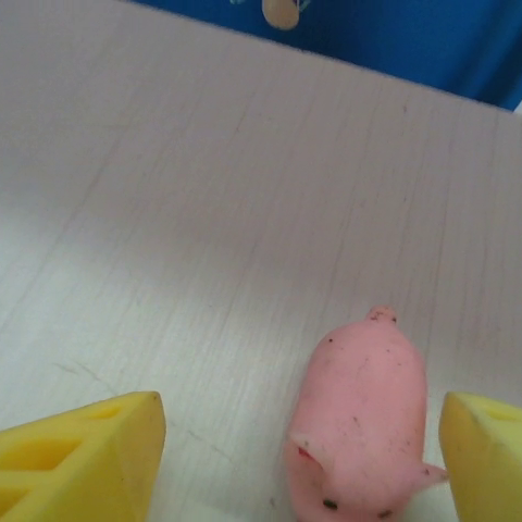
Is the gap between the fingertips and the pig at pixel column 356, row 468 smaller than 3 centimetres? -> Yes.
